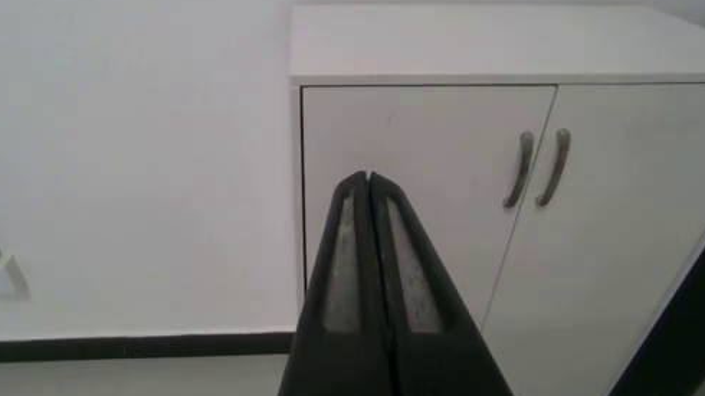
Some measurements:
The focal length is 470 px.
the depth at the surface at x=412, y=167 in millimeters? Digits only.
430
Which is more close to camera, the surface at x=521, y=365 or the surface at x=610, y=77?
surface at x=610, y=77
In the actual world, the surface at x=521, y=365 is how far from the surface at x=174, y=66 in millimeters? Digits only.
599
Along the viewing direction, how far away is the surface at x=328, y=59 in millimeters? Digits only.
398
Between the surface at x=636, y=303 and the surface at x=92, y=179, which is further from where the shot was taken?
surface at x=92, y=179
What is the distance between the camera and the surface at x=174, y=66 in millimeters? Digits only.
602
